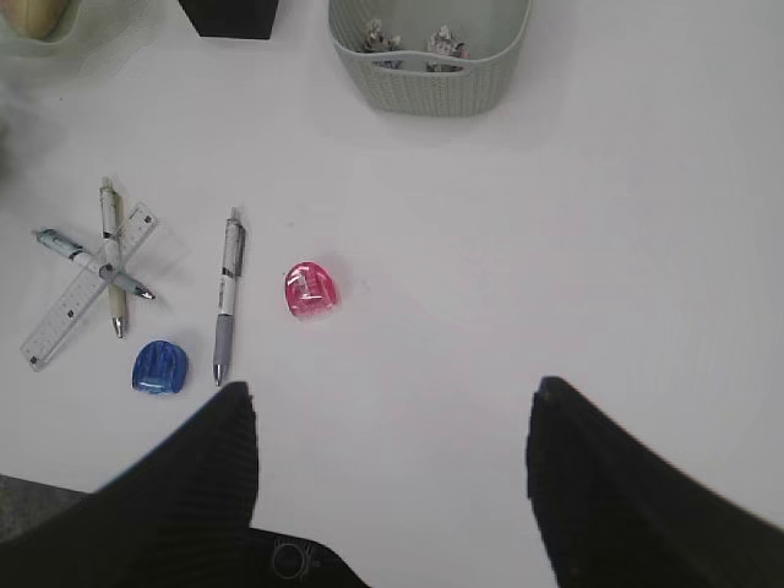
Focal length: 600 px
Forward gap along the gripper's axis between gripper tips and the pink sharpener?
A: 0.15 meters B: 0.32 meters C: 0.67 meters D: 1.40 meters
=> B: 0.32 meters
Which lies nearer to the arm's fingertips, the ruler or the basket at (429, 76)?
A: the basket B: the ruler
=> A: the basket
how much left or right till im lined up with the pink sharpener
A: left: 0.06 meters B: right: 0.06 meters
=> A: left: 0.06 meters
